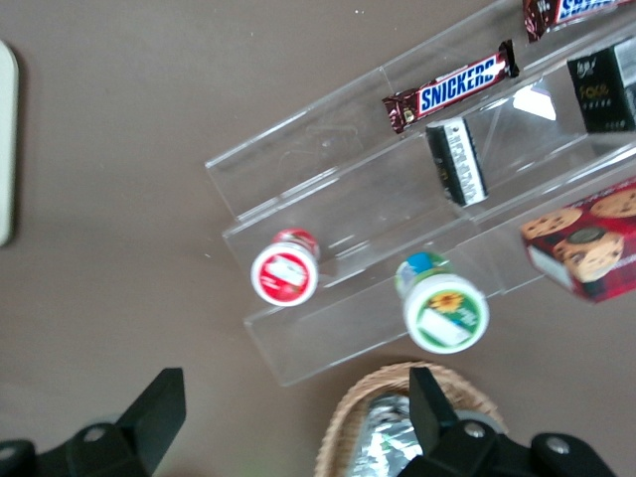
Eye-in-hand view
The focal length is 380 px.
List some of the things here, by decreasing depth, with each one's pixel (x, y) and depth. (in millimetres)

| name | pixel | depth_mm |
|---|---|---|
| wicker basket | [341, 436] | 505 |
| clear acrylic display stand | [371, 196] | 477 |
| silver foil package | [388, 442] | 468 |
| Snickers candy bar | [406, 107] | 413 |
| white plastic object | [285, 273] | 327 |
| Snickers candy bar | [450, 142] | 323 |
| small black box | [604, 80] | 315 |
| white plastic object | [444, 313] | 265 |
| red cookie box | [587, 245] | 255 |

